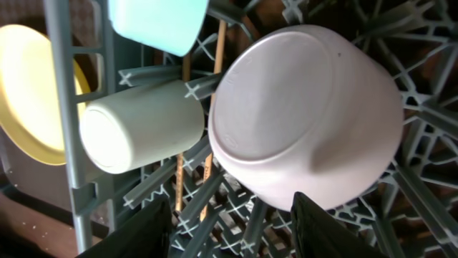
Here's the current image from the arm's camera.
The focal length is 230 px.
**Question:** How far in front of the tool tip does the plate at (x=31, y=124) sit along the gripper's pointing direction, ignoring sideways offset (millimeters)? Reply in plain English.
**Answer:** The approach depth from the fingertips to the plate at (x=31, y=124) is about 247 mm.

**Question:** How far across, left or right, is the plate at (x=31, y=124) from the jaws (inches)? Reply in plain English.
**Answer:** I need to move sideways to line up with the plate at (x=31, y=124), and the move is 11.8 in left.

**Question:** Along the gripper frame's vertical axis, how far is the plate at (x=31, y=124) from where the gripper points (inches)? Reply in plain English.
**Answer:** The up/down move of the end effector in its own frame that lines it up with the plate at (x=31, y=124) is 2.7 in down.

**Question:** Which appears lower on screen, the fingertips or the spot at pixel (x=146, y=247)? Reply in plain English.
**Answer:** In the shot, the spot at pixel (x=146, y=247) appears lower than the fingertips.

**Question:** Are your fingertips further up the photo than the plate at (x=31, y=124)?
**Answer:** No.

